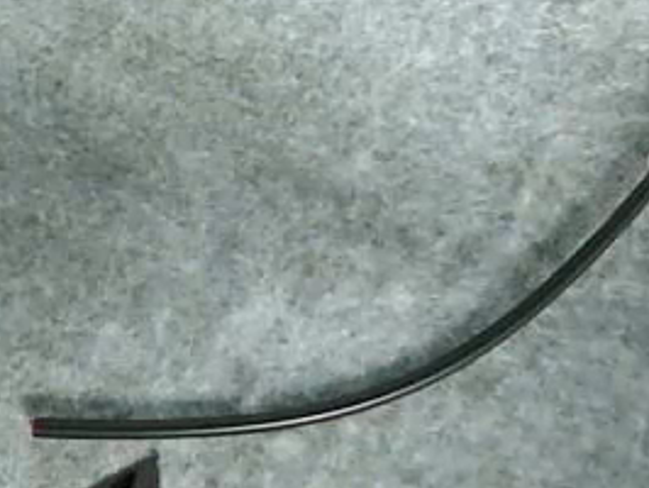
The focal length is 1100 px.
range to the spot at (x=642, y=169): 213 millimetres
Euclidean the spot at (x=642, y=169)–the spot at (x=491, y=259): 34 millimetres
real distance the spot at (x=635, y=279) to the spot at (x=596, y=435): 30 millimetres
the spot at (x=491, y=259) camera distance: 204 millimetres
the spot at (x=635, y=279) camera depth: 207 millimetres
the spot at (x=496, y=208) → the spot at (x=8, y=252) length: 89 millimetres
the spot at (x=496, y=208) observed depth: 207 millimetres
